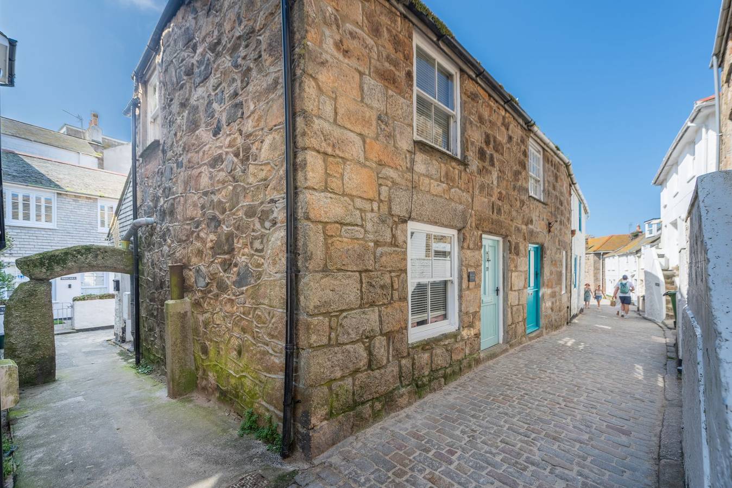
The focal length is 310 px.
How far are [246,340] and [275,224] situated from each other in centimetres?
138

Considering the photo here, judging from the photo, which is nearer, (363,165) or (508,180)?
(363,165)

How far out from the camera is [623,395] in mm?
4145

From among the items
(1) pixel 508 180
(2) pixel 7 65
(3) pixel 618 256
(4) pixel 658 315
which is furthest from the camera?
(3) pixel 618 256

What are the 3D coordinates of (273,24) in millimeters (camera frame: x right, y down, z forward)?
(-932, -2211, 3162)

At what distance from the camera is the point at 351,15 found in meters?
3.26

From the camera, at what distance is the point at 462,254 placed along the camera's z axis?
480 centimetres

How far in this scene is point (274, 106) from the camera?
3139mm

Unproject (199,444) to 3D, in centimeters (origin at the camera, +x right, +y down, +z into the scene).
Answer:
(-165, 199, 311)

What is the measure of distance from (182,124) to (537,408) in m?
6.18

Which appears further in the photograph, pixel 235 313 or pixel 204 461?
pixel 235 313

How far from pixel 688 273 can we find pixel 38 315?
27.7 feet

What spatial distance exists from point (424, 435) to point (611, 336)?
724 centimetres

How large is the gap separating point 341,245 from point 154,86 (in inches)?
228

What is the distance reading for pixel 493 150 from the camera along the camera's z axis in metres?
5.73

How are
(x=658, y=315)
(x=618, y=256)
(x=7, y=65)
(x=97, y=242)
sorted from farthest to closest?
(x=618, y=256) > (x=97, y=242) > (x=658, y=315) > (x=7, y=65)

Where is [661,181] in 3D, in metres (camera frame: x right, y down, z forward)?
(14.47, -3.07, 15.38)

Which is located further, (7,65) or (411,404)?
(411,404)

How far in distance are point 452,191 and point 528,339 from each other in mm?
4413

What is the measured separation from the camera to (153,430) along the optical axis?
340 cm

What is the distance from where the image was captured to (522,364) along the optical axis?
17.8 ft

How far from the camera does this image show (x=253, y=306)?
3.39m

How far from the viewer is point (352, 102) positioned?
10.7 feet
